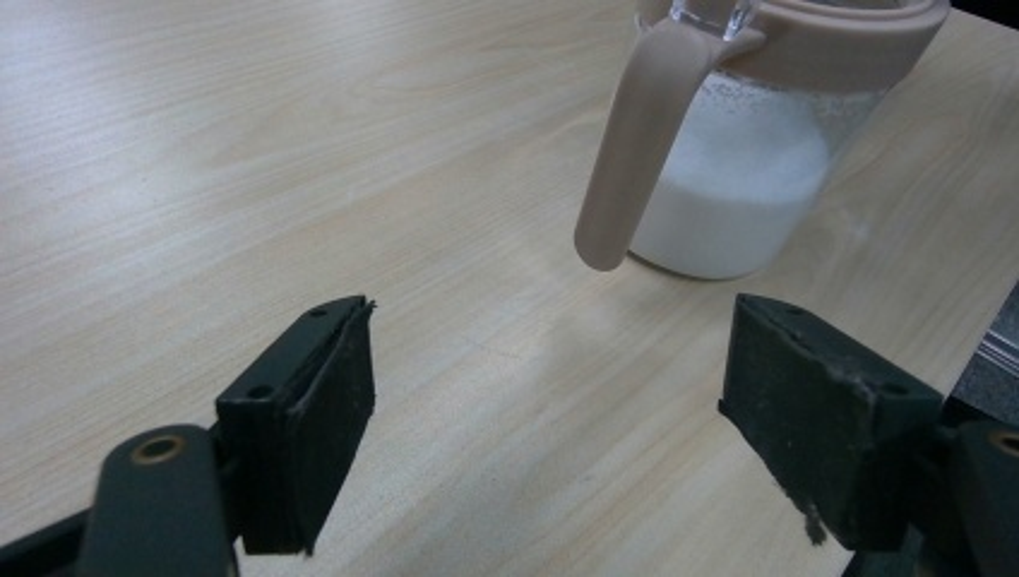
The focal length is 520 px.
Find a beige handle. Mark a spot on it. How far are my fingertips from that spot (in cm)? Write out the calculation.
Where the fingertips would meet: at (554, 323), depth: about 11.4 cm
Beige handle: at (676, 54), depth: about 11.9 cm
Forward = object depth - fingertip depth = 11.9 - 11.4 = 0.5 cm
Right of the fingertips: about 2.9 cm
Down from the fingertips: about -6.1 cm
Total distance = sqrt(forward^2 + right^2 + down^2) = sqrt(0.5^2 + 2.9^2 + (-6.1)^2) = 6.8 cm
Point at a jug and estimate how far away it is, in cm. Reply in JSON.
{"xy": [763, 78], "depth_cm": 13.2}
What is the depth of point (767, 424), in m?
0.086
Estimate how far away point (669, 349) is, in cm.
17.4
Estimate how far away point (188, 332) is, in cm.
16.2
